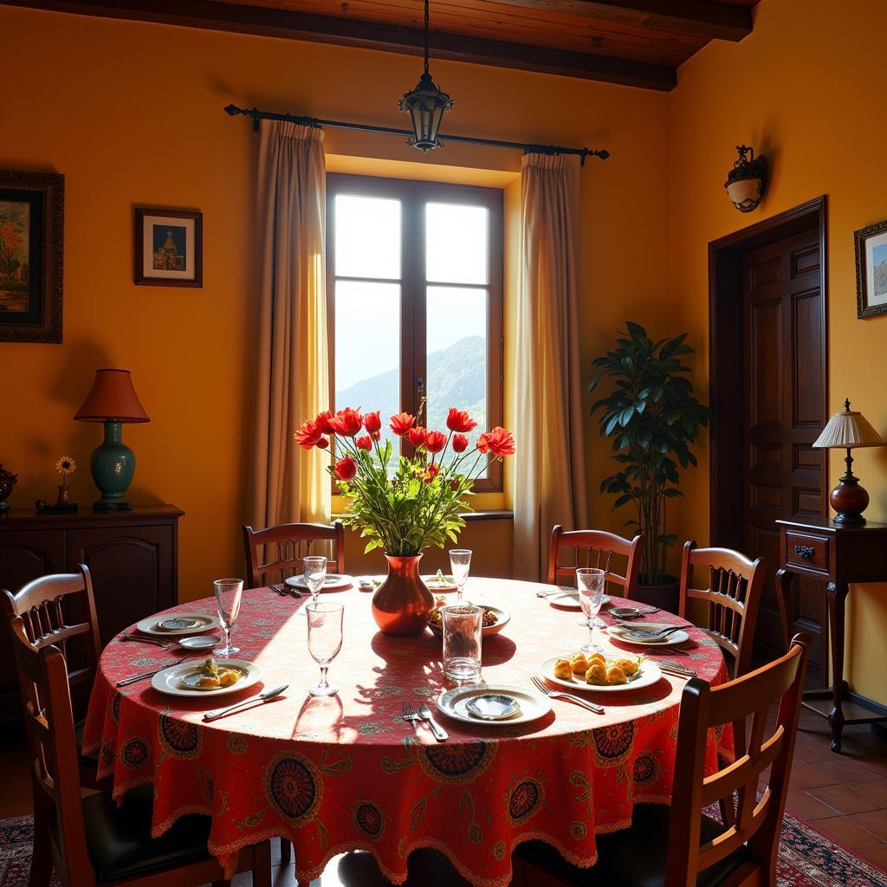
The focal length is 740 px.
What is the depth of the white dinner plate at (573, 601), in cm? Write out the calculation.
Edge pixels: (547, 601), (610, 601)
Actual span: about 19.1 cm
Apparent span = 610 - 547 = 63 px
Depth = focal length * actual span / apparent span = 740 * 19.1 / 63 = 224.3 cm
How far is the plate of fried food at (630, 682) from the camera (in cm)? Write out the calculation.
Edge pixels: (540, 669), (661, 675)
Actual span: about 25.2 cm
Apparent span = sqrt((661 - 540)^2 + (675 - 669)^2) = 121 px
Depth = focal length * actual span / apparent span = 740 * 25.2 / 121 = 154.1 cm
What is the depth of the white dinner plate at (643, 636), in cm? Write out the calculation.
Edge pixels: (607, 633), (689, 636)
Actual span: about 20.1 cm
Apparent span = sqrt((689 - 607)^2 + (636 - 633)^2) = 82 px
Depth = focal length * actual span / apparent span = 740 * 20.1 / 82 = 181.4 cm
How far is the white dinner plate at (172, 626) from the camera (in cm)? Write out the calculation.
Edge pixels: (135, 628), (219, 624)
Actual span: about 22.0 cm
Apparent span = sqrt((219 - 135)^2 + (628 - 624)^2) = 84 px
Depth = focal length * actual span / apparent span = 740 * 22.0 / 84 = 193.8 cm
